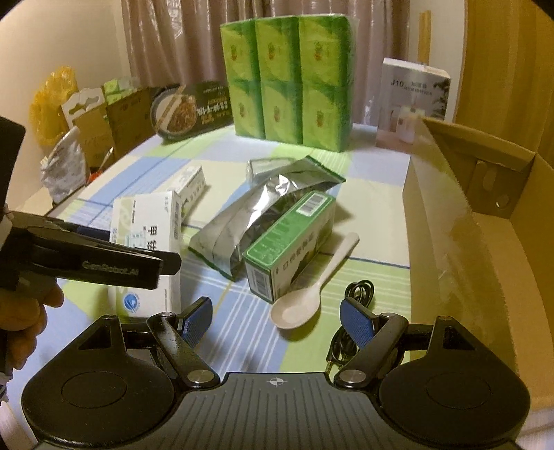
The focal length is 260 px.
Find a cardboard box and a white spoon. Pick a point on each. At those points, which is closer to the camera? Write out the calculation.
Cardboard box: pixel (274, 261), depth ~ 20.5 cm
White spoon: pixel (295, 308), depth ~ 22.8 cm
Compare the depths: 20.5 < 22.8
Closer: cardboard box
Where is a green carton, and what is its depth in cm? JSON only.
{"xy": [281, 99], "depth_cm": 43.7}
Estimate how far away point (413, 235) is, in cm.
25.8
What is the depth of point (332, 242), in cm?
29.3
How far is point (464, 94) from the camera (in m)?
0.423
